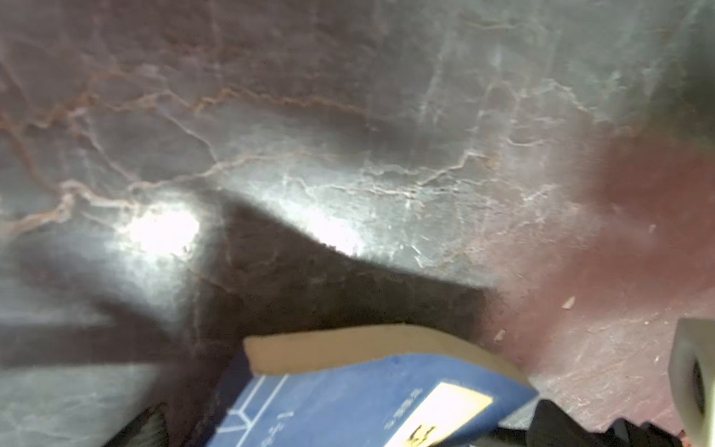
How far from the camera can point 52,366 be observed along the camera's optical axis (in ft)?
0.306

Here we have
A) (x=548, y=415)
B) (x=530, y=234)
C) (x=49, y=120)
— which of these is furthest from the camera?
(x=530, y=234)

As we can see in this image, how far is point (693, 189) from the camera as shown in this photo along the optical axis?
206 mm

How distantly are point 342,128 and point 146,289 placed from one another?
0.063 metres

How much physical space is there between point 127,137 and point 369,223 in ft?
0.223

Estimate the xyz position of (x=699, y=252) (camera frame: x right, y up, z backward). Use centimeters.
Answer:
(23.2, -1.8, -25.8)

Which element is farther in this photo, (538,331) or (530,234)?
(538,331)

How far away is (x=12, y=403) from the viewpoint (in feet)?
0.306

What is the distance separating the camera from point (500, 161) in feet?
0.422

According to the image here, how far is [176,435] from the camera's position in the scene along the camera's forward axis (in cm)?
12.4

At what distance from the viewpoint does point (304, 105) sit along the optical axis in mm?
89

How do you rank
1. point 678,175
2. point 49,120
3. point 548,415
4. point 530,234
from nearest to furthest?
1. point 49,120
2. point 548,415
3. point 530,234
4. point 678,175

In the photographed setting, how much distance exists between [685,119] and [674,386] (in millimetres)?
109

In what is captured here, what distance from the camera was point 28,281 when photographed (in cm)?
8.1

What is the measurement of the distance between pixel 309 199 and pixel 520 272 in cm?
11.3

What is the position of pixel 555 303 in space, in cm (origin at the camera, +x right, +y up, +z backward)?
(10.4, -3.9, -20.0)

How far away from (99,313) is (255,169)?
5.2 cm

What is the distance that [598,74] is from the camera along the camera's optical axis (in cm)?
12.9

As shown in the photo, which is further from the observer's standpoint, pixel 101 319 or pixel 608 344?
pixel 608 344

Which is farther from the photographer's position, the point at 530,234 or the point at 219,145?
the point at 530,234

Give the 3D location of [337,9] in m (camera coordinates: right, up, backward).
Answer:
(-0.005, 0.045, -0.082)

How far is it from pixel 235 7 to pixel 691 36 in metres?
0.167

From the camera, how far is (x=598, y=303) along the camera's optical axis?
22.4cm
